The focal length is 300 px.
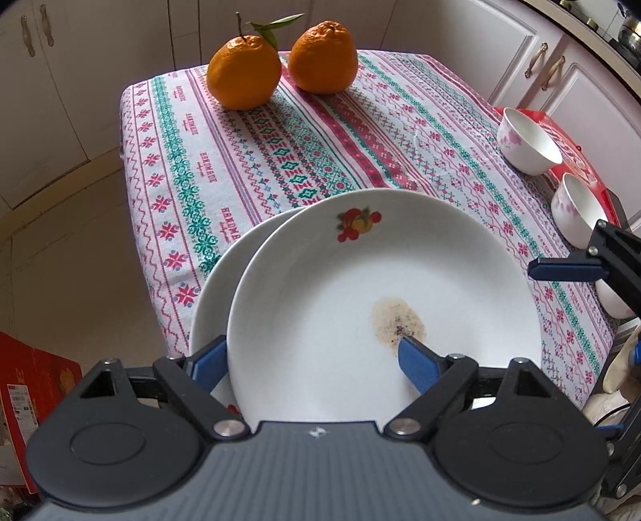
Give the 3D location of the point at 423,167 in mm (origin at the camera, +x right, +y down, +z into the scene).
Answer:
(112, -107, 288)

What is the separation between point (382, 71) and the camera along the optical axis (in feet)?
1.251

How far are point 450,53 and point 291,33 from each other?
1.840 ft

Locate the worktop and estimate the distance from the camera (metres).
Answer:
[281,152], 0.259 metres

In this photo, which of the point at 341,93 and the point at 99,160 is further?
the point at 99,160

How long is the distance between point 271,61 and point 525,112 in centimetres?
58.2

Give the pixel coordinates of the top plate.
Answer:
(361,289)

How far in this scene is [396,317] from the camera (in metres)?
0.171

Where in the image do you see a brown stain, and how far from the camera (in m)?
(397,323), 0.170 m

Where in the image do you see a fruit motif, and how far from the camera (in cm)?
(357, 225), 17.6 cm

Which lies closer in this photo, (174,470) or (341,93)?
(174,470)

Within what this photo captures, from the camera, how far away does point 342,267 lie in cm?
17.5

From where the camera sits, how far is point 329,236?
0.171 meters

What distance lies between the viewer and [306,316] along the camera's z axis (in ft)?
0.529

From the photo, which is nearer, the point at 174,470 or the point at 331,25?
the point at 174,470

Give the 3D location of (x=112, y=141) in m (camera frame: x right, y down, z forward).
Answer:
(-0.693, -0.431, 0.765)

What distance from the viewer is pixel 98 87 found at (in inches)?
22.54

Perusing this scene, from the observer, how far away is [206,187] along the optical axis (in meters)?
0.230

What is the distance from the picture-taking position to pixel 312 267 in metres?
0.167

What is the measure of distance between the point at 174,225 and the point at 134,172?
3.27 inches

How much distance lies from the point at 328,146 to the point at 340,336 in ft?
0.633
